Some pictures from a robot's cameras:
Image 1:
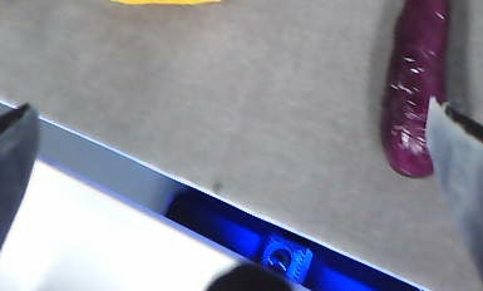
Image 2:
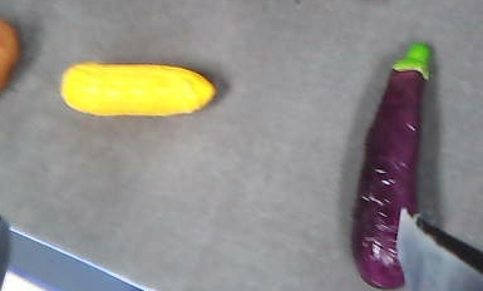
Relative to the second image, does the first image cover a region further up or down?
down
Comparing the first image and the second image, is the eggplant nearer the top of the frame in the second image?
no
